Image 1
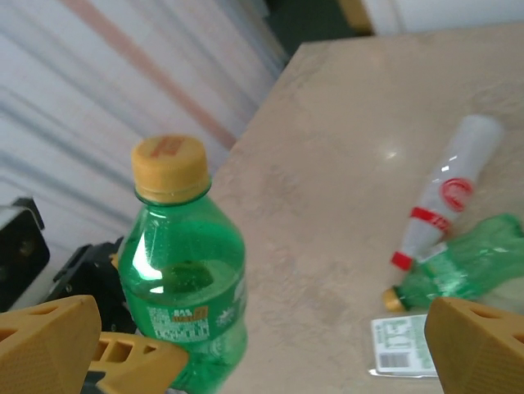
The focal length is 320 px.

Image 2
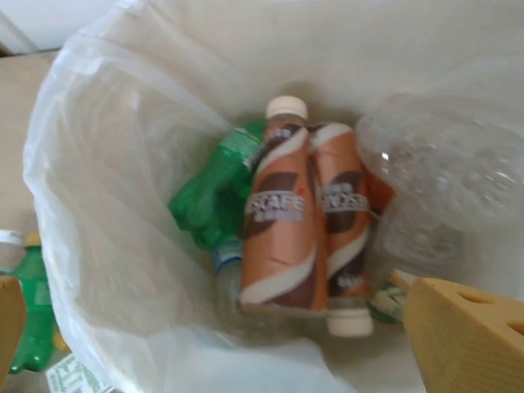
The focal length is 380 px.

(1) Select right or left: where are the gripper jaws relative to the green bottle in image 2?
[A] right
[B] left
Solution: A
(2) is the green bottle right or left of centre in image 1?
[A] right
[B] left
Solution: B
